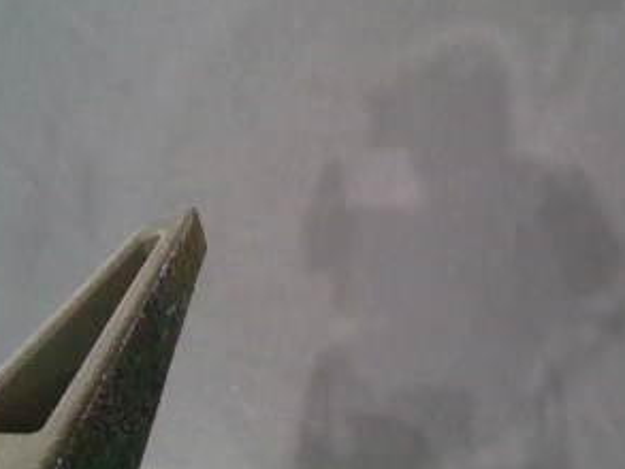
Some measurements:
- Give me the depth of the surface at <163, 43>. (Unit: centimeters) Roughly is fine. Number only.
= 31
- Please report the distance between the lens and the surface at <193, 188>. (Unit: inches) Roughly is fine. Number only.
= 13
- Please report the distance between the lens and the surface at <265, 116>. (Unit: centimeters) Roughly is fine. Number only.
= 31
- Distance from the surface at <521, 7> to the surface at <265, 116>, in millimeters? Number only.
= 119
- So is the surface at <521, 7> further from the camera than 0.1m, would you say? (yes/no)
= yes
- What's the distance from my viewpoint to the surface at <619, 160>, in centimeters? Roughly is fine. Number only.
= 29
